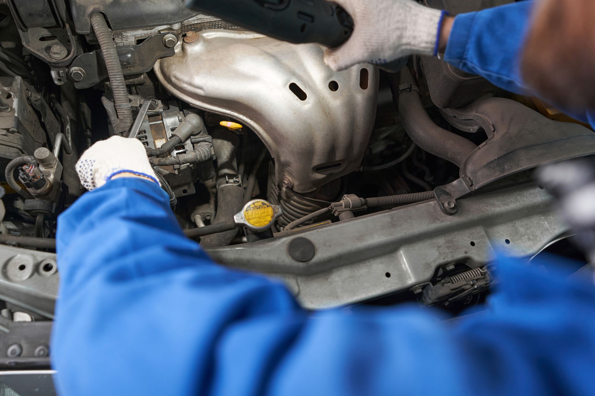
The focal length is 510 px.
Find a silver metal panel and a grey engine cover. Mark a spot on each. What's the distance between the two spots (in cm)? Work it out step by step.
Silver metal panel: at (401, 246), depth ≈ 69.8 cm
Grey engine cover: at (272, 102), depth ≈ 73.6 cm
Offset across the image ≈ 27.0 cm
Depth offset = 73.6 - 69.8 = 3.8 cm
Straight-line distance = √(offset across the image² + depth offset²) = √(27.0² + 3.8²) = 27.3 cm
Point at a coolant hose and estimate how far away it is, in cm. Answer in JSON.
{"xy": [225, 188], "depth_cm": 87.9}
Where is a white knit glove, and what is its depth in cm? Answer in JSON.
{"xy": [113, 161], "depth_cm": 60.9}
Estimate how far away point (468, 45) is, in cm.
60.3
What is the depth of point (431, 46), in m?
0.601
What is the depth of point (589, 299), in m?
0.382
